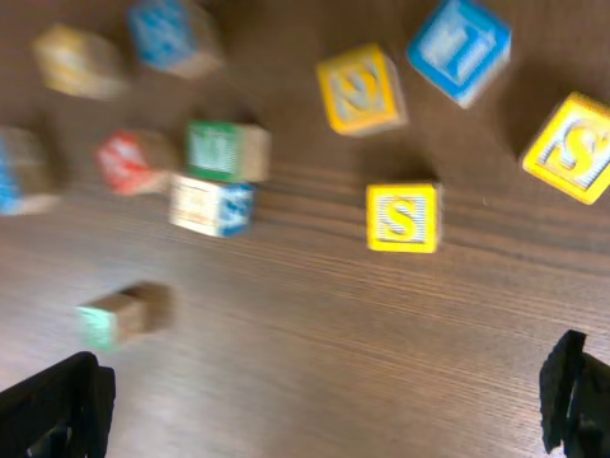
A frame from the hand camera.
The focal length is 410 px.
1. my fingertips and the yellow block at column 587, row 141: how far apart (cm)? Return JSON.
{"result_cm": 14.4}
